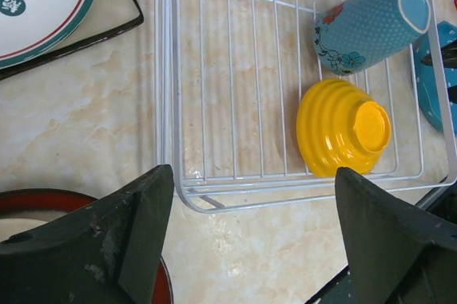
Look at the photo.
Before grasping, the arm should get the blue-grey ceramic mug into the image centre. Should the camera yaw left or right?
right
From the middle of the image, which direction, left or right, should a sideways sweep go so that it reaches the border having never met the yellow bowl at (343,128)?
left
